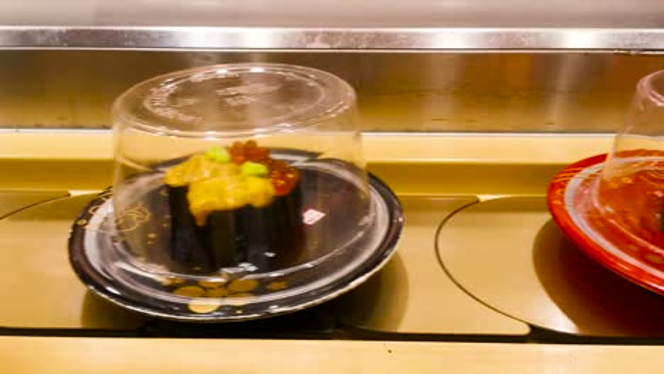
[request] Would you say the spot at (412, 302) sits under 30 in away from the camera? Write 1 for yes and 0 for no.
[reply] 1
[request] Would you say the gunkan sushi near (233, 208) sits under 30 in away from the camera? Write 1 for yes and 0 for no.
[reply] 1
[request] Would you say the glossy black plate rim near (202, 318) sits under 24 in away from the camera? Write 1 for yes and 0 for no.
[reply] 1
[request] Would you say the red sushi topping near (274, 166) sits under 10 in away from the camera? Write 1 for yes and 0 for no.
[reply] 0
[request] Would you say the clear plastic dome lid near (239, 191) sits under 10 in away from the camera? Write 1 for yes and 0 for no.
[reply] 0
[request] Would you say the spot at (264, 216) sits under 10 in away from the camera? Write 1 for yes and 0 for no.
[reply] 0
